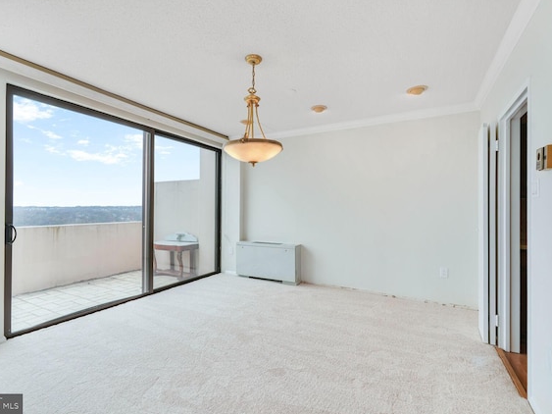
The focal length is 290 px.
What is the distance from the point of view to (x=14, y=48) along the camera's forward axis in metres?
2.23

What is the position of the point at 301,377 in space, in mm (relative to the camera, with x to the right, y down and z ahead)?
(178, 1207, 2045)

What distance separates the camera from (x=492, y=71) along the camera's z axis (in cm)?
258

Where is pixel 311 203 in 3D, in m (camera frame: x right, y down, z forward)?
(0.55, -0.05, 4.51)

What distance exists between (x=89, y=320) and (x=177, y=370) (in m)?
1.51

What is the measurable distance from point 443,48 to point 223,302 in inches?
134

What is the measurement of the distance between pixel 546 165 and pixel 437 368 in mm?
1588

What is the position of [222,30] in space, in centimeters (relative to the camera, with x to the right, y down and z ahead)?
(-39, -126, 204)

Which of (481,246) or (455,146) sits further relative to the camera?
(455,146)

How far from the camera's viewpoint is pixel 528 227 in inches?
69.6

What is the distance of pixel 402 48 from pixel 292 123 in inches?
83.8

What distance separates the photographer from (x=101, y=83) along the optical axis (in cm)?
290

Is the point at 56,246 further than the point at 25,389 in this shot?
Yes

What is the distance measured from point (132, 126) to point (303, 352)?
10.9 ft

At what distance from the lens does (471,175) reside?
3509mm

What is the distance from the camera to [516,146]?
236 cm

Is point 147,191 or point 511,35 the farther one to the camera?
point 147,191

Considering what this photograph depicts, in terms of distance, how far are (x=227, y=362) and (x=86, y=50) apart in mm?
2727

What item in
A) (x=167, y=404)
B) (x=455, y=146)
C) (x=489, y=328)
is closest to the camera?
(x=167, y=404)

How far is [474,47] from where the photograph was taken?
2276mm

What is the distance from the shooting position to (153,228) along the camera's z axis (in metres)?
3.86

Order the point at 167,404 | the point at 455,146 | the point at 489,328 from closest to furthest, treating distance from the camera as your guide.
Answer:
the point at 167,404
the point at 489,328
the point at 455,146

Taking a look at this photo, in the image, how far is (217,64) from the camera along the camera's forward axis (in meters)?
2.50
